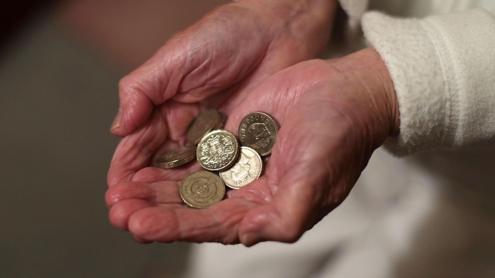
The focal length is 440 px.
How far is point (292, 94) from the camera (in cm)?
22.0
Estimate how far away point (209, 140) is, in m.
0.237
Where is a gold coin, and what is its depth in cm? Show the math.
Pixel: (202, 189)
Endpoints: (179, 190), (225, 188)
Size in the image = √((225 - 179)² + (190 - 188)²) = 46 px
Actual size ≈ 2.2 cm
Depth = focal length × actual size / size in the image = 440 × 2.2 / 46 = 21.0 cm
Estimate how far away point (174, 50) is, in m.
0.238
